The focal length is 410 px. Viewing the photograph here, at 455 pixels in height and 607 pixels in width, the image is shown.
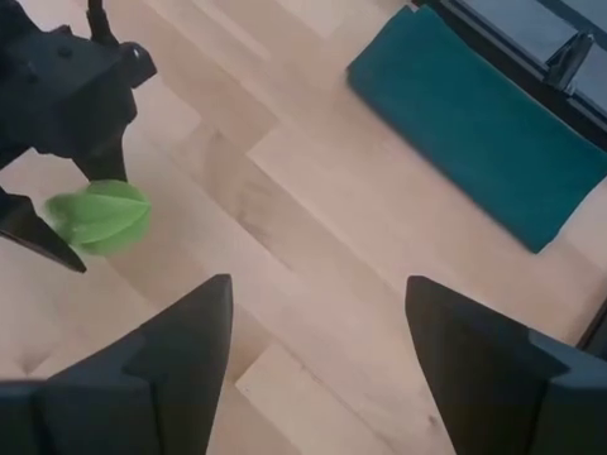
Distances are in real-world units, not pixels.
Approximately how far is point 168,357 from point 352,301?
28.4cm

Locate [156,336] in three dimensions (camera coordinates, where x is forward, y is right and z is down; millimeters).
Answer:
(69, -25, 19)

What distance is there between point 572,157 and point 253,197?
290 millimetres

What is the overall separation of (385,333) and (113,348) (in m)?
0.29

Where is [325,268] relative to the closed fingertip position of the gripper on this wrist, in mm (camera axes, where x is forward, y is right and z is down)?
(232, 11, 15)

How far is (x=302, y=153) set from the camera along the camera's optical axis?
36.6 centimetres

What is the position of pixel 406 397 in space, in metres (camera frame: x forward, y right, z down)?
(0.324, 0.080, 0.133)

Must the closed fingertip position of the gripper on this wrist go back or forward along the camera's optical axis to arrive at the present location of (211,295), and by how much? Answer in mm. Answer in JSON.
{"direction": "back", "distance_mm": 22}

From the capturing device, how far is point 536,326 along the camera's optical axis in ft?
1.15

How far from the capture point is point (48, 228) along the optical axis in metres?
0.23

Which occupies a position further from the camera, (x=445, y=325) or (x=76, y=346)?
(x=76, y=346)

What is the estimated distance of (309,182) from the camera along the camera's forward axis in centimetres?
36.0

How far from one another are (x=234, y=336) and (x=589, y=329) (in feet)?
0.97

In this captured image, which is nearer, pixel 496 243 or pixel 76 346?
pixel 76 346

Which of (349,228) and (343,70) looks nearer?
(349,228)

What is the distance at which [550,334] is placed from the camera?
1.150ft

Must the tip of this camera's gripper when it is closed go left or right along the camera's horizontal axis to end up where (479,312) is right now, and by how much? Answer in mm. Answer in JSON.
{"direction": "right", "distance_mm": 26}

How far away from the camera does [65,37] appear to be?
0.18m

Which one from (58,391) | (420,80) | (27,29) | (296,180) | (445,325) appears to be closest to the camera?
(58,391)

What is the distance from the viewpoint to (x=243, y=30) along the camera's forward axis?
39.1 centimetres

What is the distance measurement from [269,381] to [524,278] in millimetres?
233

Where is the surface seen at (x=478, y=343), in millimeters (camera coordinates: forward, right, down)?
(74, 31, 21)

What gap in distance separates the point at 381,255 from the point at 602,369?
0.960ft

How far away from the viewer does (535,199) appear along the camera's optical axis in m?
0.37

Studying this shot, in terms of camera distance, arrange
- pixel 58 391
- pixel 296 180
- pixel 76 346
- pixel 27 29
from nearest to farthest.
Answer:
pixel 58 391 < pixel 27 29 < pixel 76 346 < pixel 296 180

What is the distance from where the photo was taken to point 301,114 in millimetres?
376

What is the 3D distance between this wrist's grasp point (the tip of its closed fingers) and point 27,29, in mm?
188
